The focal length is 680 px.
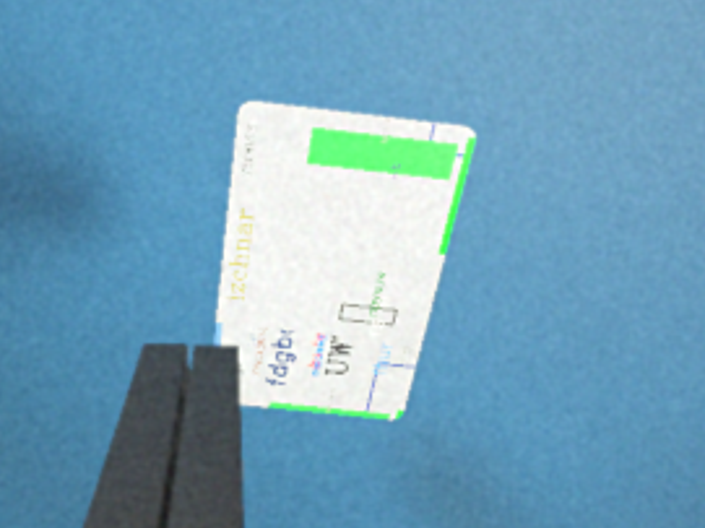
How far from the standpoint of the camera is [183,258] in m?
0.17

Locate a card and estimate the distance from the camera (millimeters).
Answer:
(334, 253), 169 millimeters

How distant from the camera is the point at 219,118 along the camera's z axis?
5.86 inches

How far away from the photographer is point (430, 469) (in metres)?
0.21

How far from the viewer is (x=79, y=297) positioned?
168 mm

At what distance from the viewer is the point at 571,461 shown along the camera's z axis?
0.21m

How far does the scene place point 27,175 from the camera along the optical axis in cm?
15.0
